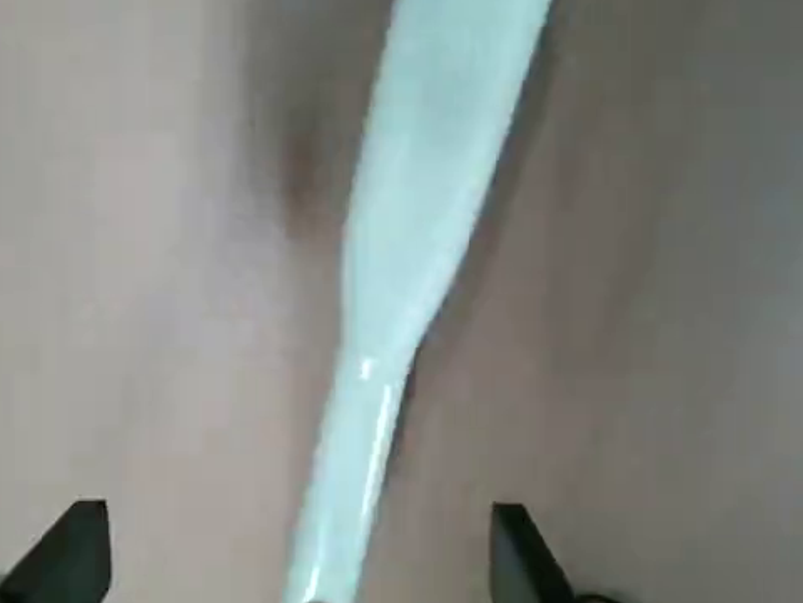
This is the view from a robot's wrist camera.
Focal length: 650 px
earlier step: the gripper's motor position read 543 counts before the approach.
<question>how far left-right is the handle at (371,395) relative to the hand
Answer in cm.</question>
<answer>right: 1.8</answer>
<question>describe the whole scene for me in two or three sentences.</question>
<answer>a pale mint-coloured utensil, something like a spatula or a spreader, lies at a slant on a blurry brownish-grey surface. it's wider towards the top and narrows to a shiny handle at the bottom. two dark gripper fingertips poke in at the lower edge, one on either side of it.</answer>
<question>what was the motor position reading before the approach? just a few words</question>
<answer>543 counts</answer>
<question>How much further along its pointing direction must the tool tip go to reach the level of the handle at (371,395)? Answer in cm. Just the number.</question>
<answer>5.7</answer>
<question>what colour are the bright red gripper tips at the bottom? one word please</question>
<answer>black</answer>
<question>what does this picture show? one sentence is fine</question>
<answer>it's a close-up of a long, pale blue-green utensil on a brownish-grey surface, with a dark gripper finger on either side of its lower end.</answer>
